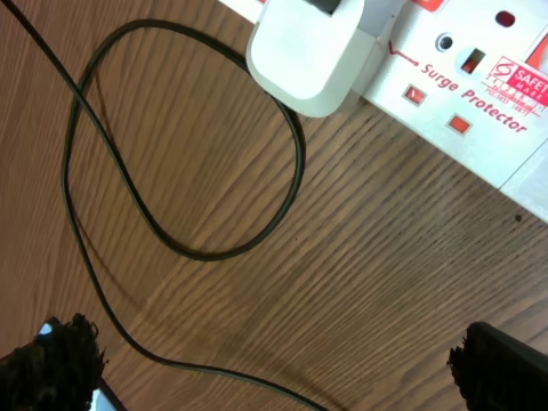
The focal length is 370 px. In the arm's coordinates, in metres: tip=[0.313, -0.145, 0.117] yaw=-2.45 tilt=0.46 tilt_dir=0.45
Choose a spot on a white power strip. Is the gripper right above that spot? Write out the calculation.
White power strip: at (515, 83)
Spot straight below the gripper: (387, 202)
Gap right in the image ≈ 0.049 m
Gap up in the image ≈ 0.062 m
Image right, in the arm's axes = (cos(yaw), sin(yaw)) = (cos(-2.45), sin(-2.45)) = (-0.770, -0.638)
Image up, in the arm's axes = (-sin(yaw), cos(yaw)) = (0.638, -0.770)
Move = gap right × image right + gap up × image up = 0.049 × (-0.770, -0.638) + 0.062 × (0.638, -0.770) = (0.002, -0.079) m
Target = tip + move = (0.313, -0.145) + (0.002, -0.079) = (0.315, -0.224) m
Length of the move = √(0.002² + (-0.079)²) = 0.079 m
Lined up (within 0.02 m)? 0.079 ≥ 0.02, so no
